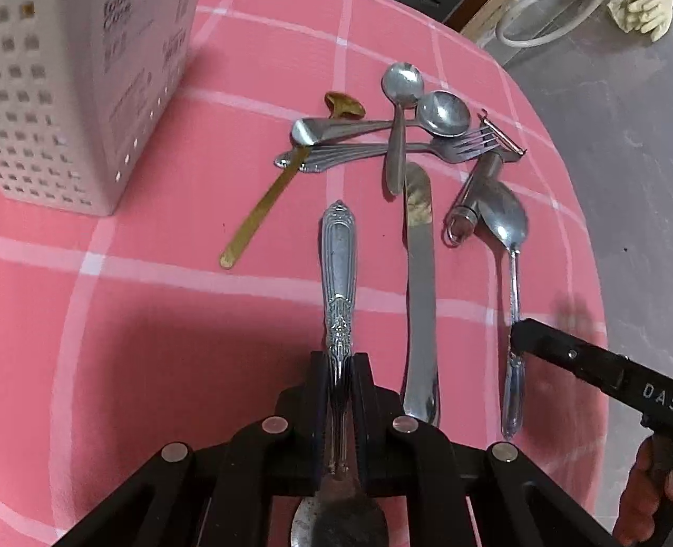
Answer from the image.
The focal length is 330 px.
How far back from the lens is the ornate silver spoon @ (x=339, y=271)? 13 centimetres.
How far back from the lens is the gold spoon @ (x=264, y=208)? 14 centimetres.
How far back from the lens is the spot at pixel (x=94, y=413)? 8 centimetres.
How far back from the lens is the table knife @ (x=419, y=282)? 15 centimetres.
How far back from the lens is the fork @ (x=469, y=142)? 22 centimetres.
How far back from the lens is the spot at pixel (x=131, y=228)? 11 centimetres.
